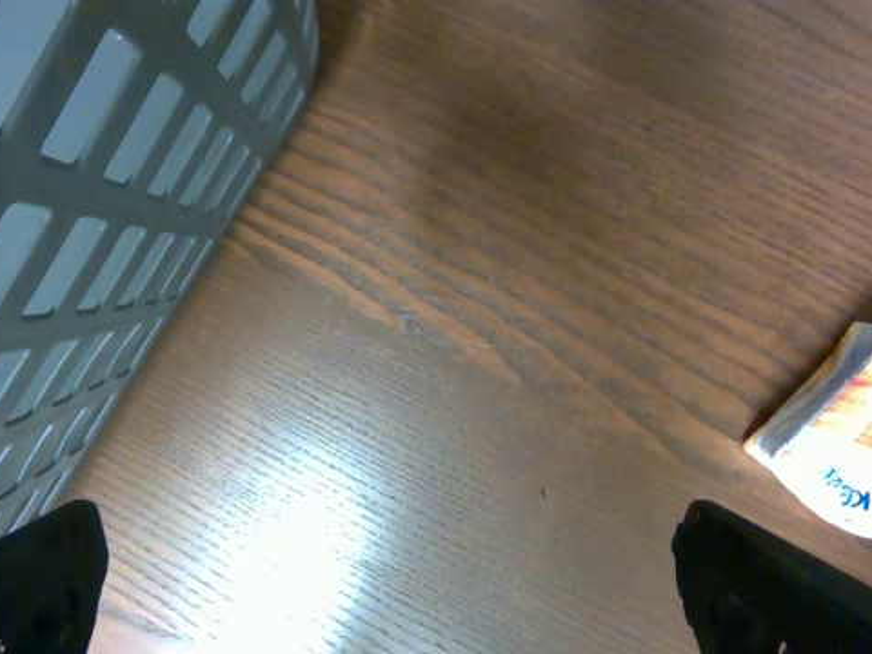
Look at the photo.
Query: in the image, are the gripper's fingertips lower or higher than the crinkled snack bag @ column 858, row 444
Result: The gripper's fingertips are lower in the image.
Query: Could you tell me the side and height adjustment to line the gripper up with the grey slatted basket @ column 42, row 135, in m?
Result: The horizontal and vertical correction to target the grey slatted basket is 0.067 meters left and 0.056 meters up.
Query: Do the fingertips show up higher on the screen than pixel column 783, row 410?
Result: No.
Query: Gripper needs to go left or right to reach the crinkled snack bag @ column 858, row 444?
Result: Aligning the TCP with the crinkled snack bag requires a shift to the right.
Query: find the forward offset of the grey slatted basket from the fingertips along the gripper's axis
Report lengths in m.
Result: The remaining forward travel before the fingers are even with the grey slatted basket is 0.050 meters.
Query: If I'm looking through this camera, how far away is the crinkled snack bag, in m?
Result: The scene depth at the crinkled snack bag is 0.231 meters.
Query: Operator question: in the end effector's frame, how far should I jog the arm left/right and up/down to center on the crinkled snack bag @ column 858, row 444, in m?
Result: In the end effector's frame, pointing the fingers straight at the crinkled snack bag @ column 858, row 444 calls for a shift of 0.188 meters right and 0.071 meters down.
